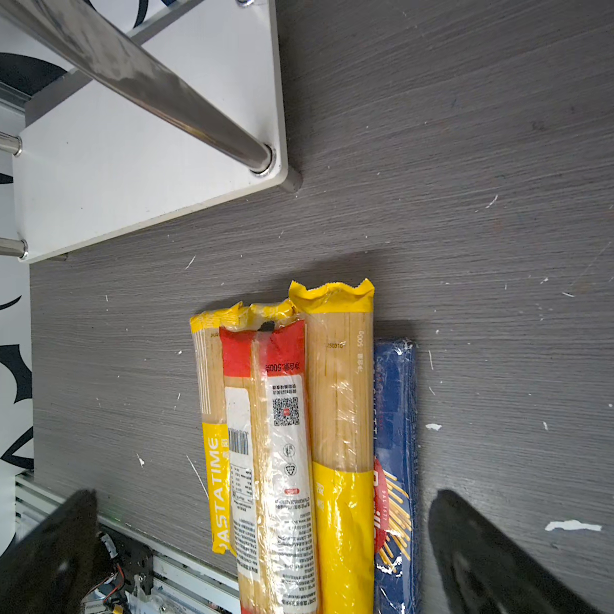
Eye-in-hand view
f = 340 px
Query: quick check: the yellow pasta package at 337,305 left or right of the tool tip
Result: Right
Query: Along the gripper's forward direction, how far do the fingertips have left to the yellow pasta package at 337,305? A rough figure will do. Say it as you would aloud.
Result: Twenty-two centimetres
